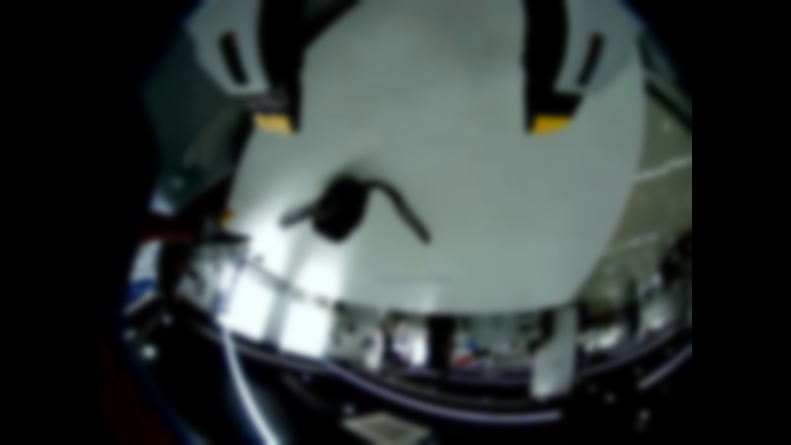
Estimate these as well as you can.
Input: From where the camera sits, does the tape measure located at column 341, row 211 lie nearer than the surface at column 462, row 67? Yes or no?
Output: no
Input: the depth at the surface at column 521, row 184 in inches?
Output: 8.5
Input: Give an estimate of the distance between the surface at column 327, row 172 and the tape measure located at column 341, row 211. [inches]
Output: 2.8
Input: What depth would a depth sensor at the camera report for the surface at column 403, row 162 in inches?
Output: 9.3
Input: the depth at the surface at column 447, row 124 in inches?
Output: 7.1
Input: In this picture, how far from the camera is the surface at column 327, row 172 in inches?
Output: 10.8
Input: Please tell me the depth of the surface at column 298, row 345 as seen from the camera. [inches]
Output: 171.8
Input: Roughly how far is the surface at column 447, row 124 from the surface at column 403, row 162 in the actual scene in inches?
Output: 3.0
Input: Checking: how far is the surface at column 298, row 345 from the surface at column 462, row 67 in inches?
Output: 261.4
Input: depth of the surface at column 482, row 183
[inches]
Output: 9.1
